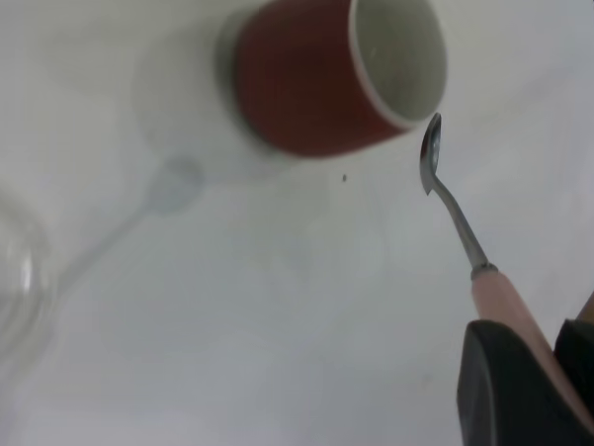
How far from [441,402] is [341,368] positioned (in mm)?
117

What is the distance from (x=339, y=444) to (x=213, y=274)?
0.145 meters

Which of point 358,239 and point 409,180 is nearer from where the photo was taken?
point 358,239

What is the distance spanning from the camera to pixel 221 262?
1.083 feet

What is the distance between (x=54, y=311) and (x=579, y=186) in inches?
22.85

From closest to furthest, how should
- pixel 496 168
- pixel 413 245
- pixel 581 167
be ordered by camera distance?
1. pixel 413 245
2. pixel 496 168
3. pixel 581 167

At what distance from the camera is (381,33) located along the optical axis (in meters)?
0.329

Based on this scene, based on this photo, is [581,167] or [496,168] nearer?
[496,168]

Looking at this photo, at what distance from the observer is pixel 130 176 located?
0.297 metres

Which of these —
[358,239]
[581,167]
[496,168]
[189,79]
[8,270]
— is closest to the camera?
[8,270]

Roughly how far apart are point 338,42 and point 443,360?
0.931 feet

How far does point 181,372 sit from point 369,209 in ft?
0.582

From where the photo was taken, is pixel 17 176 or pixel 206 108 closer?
pixel 17 176

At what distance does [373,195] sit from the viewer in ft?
1.387

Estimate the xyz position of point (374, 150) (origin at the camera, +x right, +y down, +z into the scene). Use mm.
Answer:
(54, -51, 426)

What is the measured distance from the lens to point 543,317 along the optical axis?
1.918 ft

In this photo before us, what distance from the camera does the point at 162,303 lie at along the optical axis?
0.304 m

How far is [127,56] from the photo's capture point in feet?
0.989

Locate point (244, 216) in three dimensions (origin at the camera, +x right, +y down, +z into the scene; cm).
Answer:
(-3.0, -0.4, 34.3)

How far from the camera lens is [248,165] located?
0.348 meters

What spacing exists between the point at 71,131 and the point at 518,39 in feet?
1.516

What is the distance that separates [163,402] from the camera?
11.81 inches

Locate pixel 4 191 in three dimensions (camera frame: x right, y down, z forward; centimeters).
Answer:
(-12.3, -1.3, 25.6)
